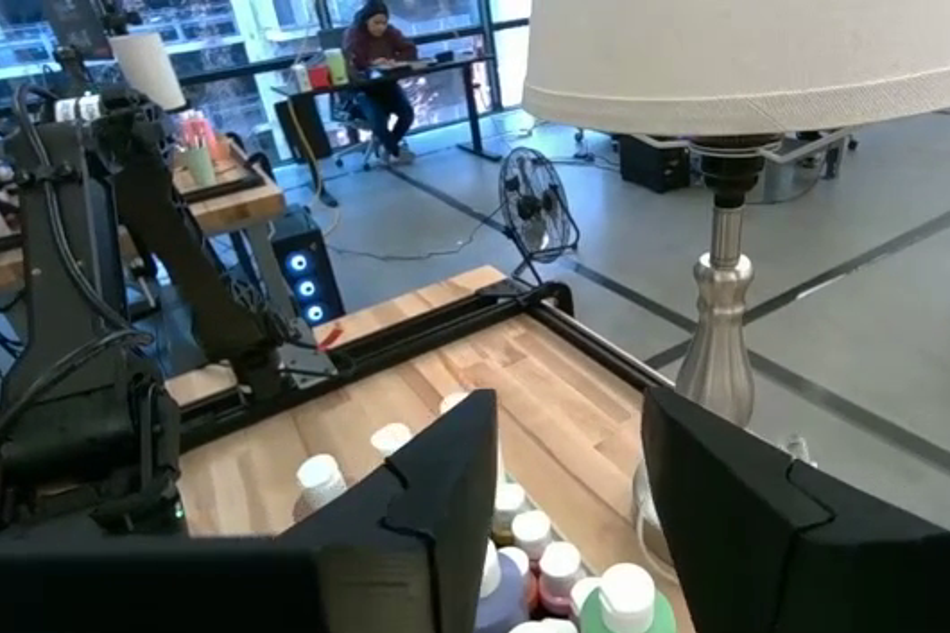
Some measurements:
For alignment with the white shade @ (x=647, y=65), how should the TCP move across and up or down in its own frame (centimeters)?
4.0 centimeters to the right; 6.9 centimeters up
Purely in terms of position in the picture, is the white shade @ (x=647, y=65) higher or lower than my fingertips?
higher
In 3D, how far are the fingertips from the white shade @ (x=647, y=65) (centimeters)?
about 18.9 centimeters
